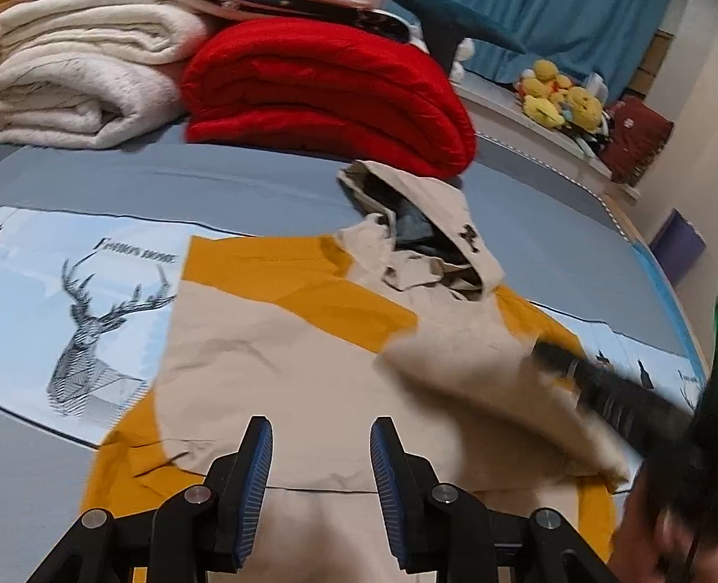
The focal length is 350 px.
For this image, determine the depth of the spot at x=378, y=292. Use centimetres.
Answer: 41.7 centimetres
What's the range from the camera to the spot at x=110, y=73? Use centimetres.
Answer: 43.0 centimetres
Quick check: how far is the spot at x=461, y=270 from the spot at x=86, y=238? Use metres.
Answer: 0.525 metres
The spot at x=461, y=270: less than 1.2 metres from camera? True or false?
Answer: true
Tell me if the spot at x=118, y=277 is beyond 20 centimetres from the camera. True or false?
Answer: true
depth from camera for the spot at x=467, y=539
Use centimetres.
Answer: 6.0 centimetres
